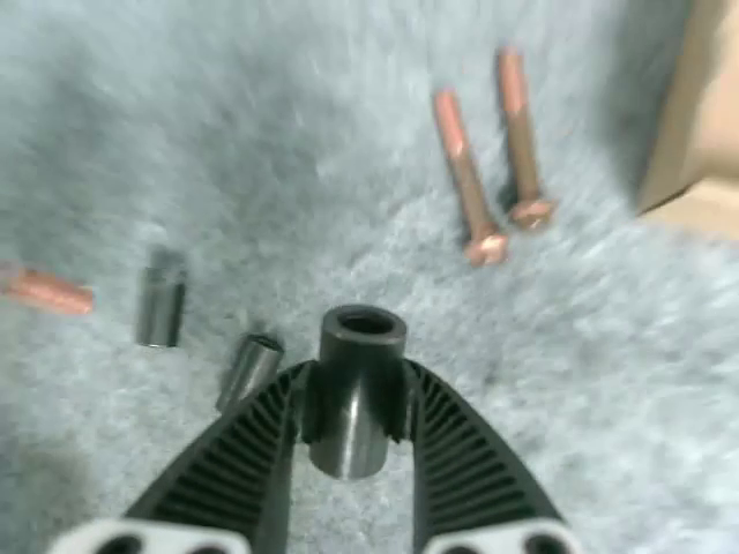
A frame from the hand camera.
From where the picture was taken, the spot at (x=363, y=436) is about 11.9 centimetres away.
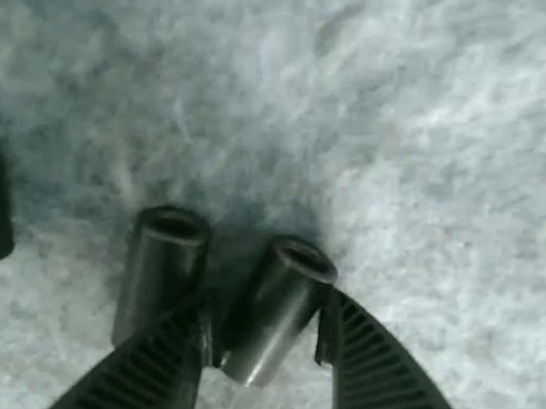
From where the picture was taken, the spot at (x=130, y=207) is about 11.8 centimetres away.
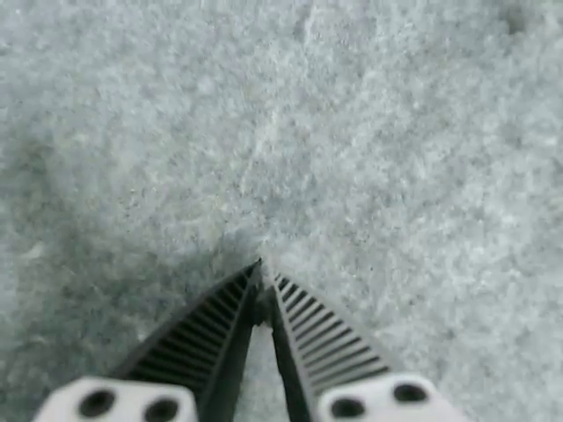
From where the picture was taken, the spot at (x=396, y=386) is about 7.6 centimetres away.
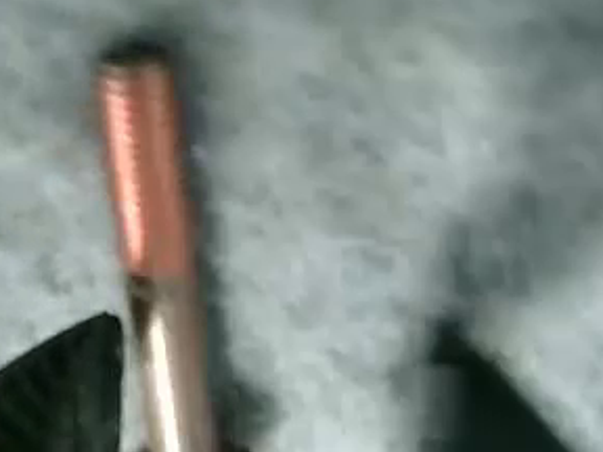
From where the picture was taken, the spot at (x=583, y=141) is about 11.0 centimetres away.
